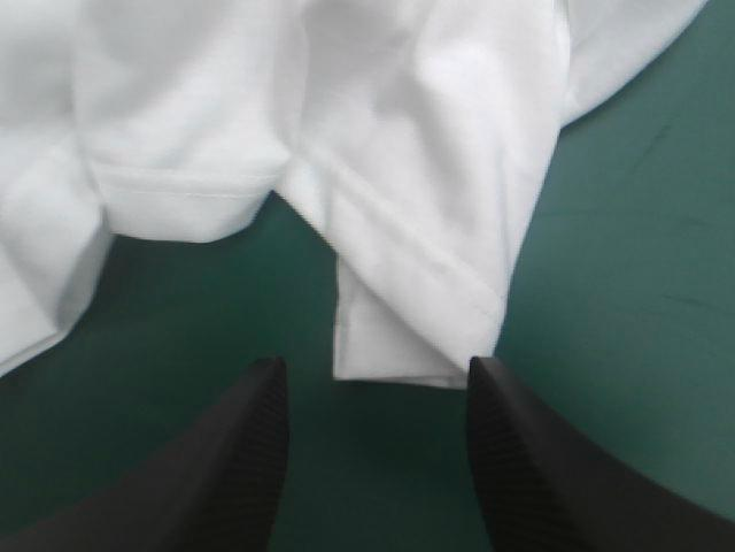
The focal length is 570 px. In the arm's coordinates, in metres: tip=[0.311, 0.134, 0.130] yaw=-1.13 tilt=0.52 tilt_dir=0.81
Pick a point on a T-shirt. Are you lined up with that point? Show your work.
T-shirt: at (392, 334)
Going straight down, the gripper lands at: (400, 378)
Error right in the picture ≈ -0.003 m
Error up in the picture ≈ 0.012 m
Picture right, in the arm's axes = (cos(yaw), sin(yaw)) = (cos(-1.13), sin(-1.13)) = (0.427, -0.904)
Picture up, in the arm's axes = (-sin(yaw), cos(yaw)) = (0.904, 0.427)
Move = error right × picture right + error up × picture up = -0.003 × (0.427, -0.904) + 0.012 × (0.904, 0.427) = (0.010, 0.008) m
Target = tip + move = (0.311, 0.134) + (0.010, 0.008) = (0.321, 0.142) m
Length of the move = √(0.010² + 0.008²) = 0.013 m
Lined up (within 0.02 m)? 0.013 < 0.02, so yes
